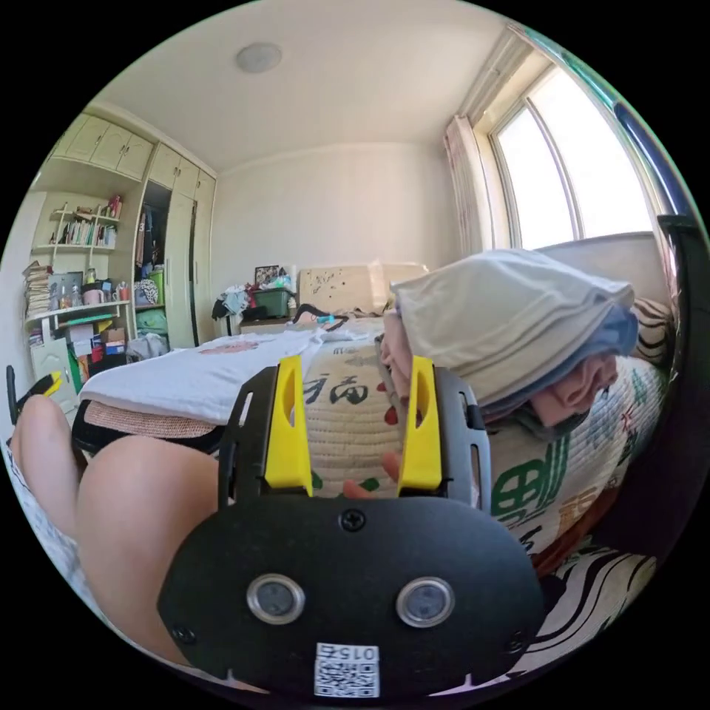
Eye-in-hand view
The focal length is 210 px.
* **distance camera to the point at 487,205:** 1.46 meters
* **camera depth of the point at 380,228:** 2.32 meters
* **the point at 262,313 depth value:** 2.19 meters
